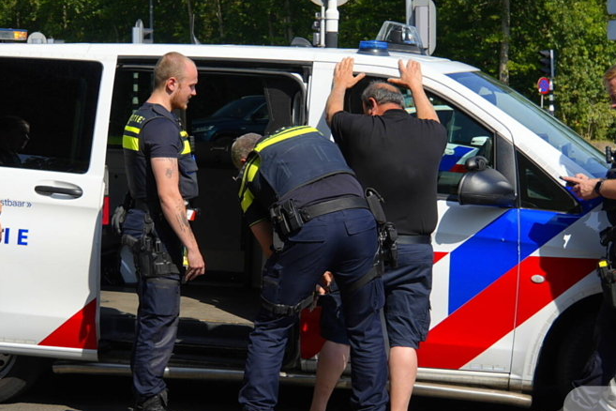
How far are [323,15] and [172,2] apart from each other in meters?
35.6

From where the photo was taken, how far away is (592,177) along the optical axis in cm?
502

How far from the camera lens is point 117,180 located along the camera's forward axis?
6308 millimetres

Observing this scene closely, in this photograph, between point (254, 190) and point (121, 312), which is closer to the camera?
point (254, 190)

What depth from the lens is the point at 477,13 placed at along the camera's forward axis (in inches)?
1292

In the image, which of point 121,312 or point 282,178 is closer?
point 282,178

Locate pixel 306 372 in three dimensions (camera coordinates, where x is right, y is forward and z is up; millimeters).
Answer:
(-9, 5080, -804)

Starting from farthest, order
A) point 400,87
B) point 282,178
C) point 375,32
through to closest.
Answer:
point 375,32
point 400,87
point 282,178

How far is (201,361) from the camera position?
206 inches

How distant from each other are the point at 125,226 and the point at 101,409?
1201 mm

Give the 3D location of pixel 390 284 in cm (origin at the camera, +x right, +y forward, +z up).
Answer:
(37, 477, -36)

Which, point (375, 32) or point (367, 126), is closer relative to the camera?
point (367, 126)

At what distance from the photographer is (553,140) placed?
5.13 m

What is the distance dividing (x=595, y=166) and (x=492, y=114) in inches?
24.0

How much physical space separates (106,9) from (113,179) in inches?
1421

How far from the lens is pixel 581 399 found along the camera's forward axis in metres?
4.93

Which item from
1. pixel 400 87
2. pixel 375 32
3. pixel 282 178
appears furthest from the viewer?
pixel 375 32

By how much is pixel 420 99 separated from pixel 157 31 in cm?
3945

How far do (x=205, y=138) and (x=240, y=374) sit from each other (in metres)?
1.73

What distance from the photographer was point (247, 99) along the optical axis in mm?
5853

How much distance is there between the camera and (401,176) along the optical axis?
15.4 ft

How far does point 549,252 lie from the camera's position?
482cm

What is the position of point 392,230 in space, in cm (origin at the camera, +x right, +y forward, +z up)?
(36, 456, -11)
